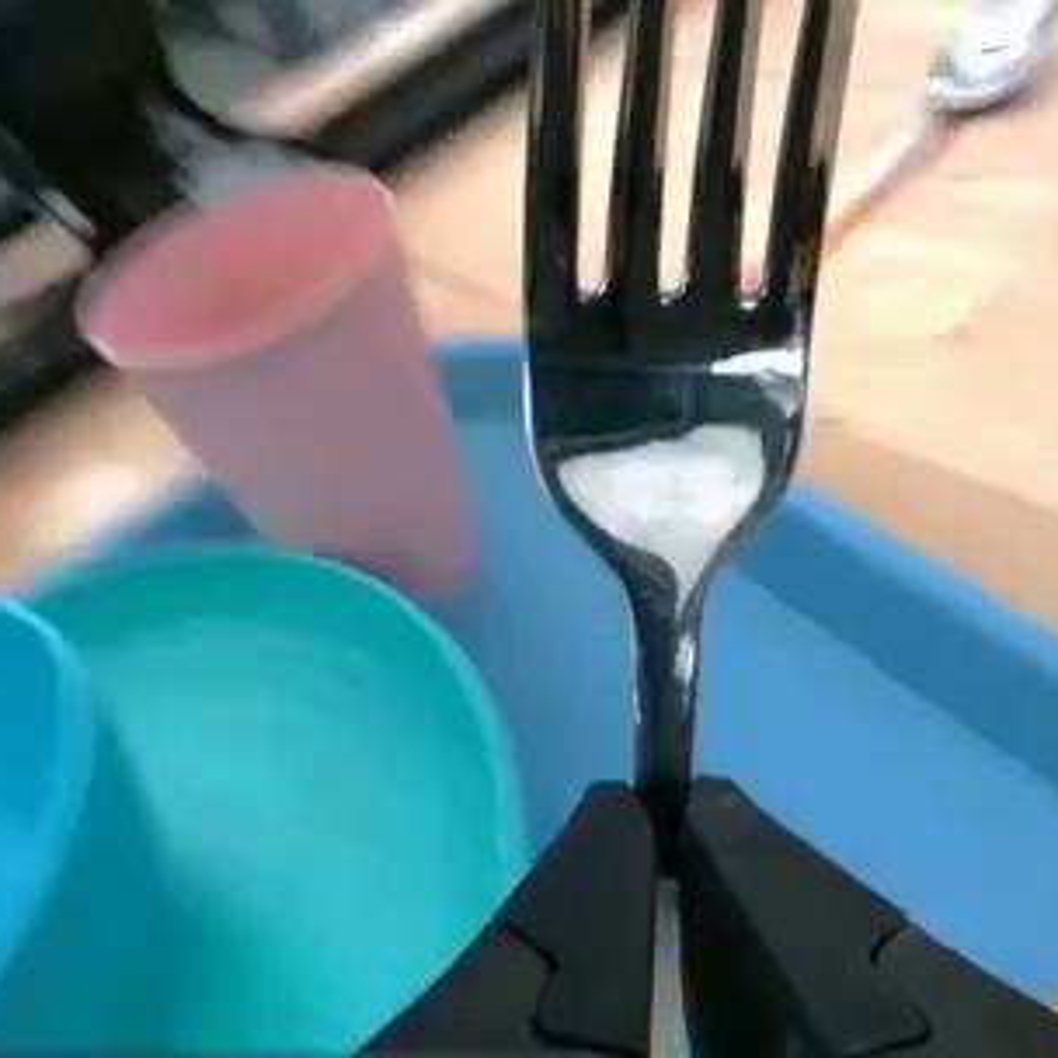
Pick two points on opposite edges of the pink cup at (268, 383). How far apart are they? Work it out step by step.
Physical span ≈ 9.7 cm
Edges: (219, 201), (313, 547)
Span in the image = √((313 − 219)² + (547 − 201)²) = 359 px
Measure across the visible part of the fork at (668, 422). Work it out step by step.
Physical span ≈ 2.4 cm
Edges: (527, 407), (797, 437)
Span in the image = √((797 − 527)² + (437 − 407)²) = 272 px
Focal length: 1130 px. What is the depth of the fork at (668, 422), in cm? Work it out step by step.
Distance from the camera = focal length × physical span / span in the image = 1130 × 2.4 / 272 = 10.0 cm
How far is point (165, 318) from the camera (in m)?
0.29
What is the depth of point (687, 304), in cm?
10.1
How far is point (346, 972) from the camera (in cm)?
25.5
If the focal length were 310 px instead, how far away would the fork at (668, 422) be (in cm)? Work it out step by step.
Distance from the camera = focal length × physical span / span in the image = 310 × 2.4 / 272 = 2.7 cm
